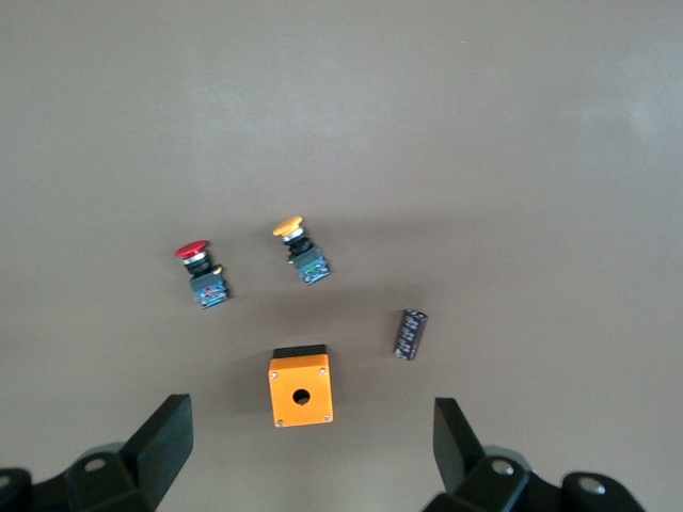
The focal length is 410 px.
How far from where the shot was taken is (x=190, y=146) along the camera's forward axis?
1.605 feet

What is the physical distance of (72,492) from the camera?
0.323 feet

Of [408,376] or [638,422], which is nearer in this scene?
[408,376]

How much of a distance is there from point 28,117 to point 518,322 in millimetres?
662

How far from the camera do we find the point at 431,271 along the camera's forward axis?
1.792 feet

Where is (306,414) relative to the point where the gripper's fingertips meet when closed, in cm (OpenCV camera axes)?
(-3.5, 13.4, 34.5)

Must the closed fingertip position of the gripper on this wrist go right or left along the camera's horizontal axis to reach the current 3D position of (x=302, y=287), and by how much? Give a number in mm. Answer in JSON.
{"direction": "left", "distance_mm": 43}

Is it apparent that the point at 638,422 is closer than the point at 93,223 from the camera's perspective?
No

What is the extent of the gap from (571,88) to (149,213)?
1.781 feet

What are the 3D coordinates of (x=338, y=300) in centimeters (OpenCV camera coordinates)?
(-0.7, 5.6, 54.5)

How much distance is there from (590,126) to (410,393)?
1.396 feet

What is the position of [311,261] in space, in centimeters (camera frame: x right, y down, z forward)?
(-4.0, 0.5, 50.2)

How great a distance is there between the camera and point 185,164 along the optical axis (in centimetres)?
49.3

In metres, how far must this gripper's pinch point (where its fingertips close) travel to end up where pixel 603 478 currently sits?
0.099

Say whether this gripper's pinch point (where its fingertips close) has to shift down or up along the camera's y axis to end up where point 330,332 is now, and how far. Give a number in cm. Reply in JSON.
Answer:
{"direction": "down", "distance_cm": 4.0}

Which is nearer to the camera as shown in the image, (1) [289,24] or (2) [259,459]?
(1) [289,24]

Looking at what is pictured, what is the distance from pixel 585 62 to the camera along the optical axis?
0.502 m

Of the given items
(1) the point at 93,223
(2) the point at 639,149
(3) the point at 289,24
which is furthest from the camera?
(2) the point at 639,149

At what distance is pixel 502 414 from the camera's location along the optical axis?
60.3cm

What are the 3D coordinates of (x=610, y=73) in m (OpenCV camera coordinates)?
(0.331, -0.229, 0.508)

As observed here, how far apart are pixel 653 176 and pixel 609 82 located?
0.456 ft

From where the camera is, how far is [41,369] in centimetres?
53.4

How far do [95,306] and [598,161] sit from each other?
2.206 ft

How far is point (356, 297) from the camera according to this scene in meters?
0.546

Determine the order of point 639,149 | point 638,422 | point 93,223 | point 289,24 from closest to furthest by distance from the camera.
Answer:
point 289,24 < point 93,223 < point 639,149 < point 638,422

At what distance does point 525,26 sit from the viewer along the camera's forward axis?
488 mm

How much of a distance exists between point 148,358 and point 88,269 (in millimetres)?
138
